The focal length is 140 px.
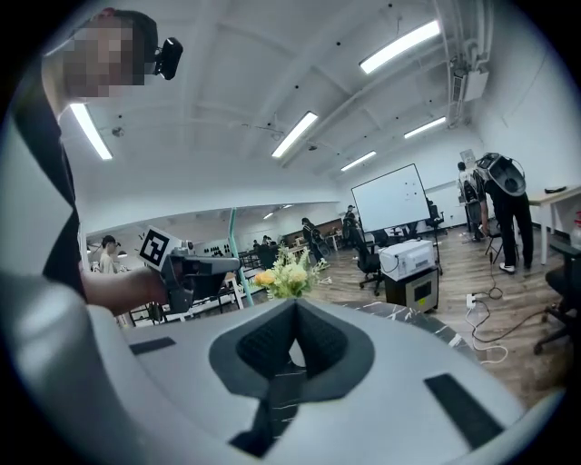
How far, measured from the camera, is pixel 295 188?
4356mm

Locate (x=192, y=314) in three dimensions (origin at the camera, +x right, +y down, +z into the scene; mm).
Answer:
(-1981, 1642, 2030)

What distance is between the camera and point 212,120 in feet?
6.83

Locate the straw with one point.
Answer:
(231, 226)

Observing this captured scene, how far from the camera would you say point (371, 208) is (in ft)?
7.45

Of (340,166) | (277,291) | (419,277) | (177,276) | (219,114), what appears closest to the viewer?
(177,276)

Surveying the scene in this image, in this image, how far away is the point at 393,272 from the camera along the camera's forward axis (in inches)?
39.63

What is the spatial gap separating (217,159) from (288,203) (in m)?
2.37

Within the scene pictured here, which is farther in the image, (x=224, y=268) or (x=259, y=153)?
(x=259, y=153)

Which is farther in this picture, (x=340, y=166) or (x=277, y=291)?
(x=340, y=166)

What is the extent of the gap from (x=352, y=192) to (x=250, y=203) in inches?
98.75

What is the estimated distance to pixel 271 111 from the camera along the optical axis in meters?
2.23

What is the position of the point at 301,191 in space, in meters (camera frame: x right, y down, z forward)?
(0.213, -1.289, 4.470)

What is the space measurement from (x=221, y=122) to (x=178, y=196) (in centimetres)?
191.4

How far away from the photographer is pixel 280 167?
417.0 centimetres

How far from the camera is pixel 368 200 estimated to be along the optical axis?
229.5 cm

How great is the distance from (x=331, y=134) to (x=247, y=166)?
2497 mm

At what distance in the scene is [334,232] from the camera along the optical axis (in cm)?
538.9
